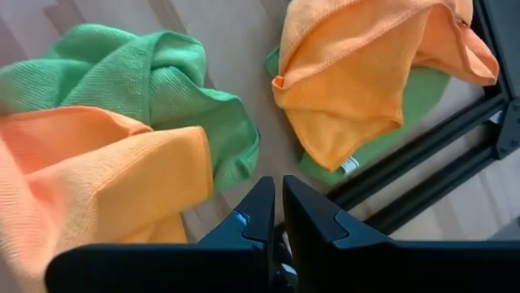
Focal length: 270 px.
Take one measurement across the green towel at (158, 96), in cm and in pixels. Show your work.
Physical span ≈ 19.5 cm
Edge pixels: (49, 52), (258, 136)
Span in pixels = √((258 − 49)² + (136 − 52)²) = 225 px
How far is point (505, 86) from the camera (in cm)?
33.4
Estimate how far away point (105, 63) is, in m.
0.203
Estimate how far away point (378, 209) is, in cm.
31.2
